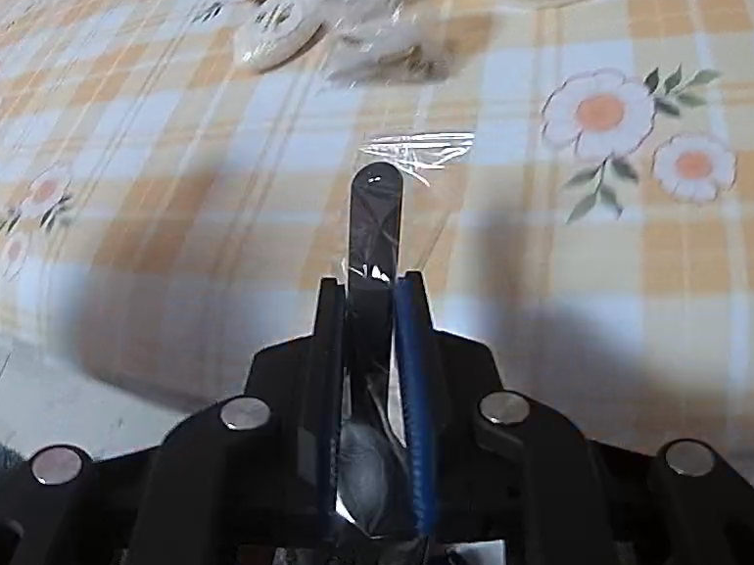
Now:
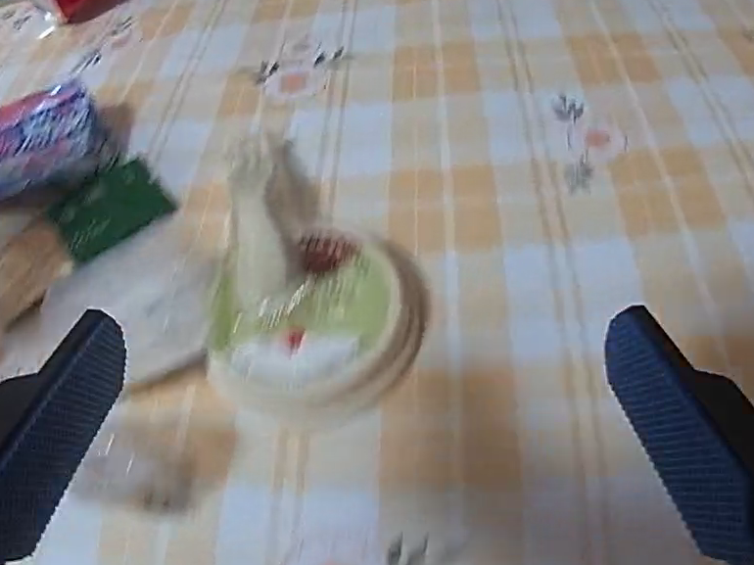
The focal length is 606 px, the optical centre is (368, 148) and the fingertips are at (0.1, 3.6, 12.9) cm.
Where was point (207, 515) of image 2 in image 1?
[470, 75]
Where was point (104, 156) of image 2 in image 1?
out of view
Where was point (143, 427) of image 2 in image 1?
[407, 23]
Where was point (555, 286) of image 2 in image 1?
out of view
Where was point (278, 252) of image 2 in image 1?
out of view
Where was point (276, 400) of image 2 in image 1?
out of view
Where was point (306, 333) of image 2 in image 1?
out of view
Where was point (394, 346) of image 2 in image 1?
out of view
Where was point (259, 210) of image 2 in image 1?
out of view
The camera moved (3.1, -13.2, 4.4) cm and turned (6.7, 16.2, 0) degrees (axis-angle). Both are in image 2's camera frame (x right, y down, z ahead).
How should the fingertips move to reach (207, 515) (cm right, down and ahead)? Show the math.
Match in image 1: (470, 75)
Lens distortion: too large to triangulate
Estimated depth ≈ 18.2 cm
Right of the camera ≈ -5.8 cm
Down from the camera ≈ 13.1 cm
From the fingertips = (right, down, depth) - fingertips = (-5.8, 13.1, 18.2) - (0.1, 3.6, 12.9) = (-5.9, 9.5, 5.3) cm
Would the fingertips close on that exact spot? no
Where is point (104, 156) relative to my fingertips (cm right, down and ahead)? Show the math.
Match in image 1: out of view, so can't triangulate
Estimated depth ≈ 32.2 cm
Right of the camera ≈ -15.0 cm
Down from the camera ≈ 0.4 cm
From the fingertips = (right, down, depth) - fingertips = (-15.0, 0.4, 32.2) - (0.1, 3.6, 12.9) = (-15.1, -3.2, 19.3) cm
Would the fingertips close on that exact spot? no
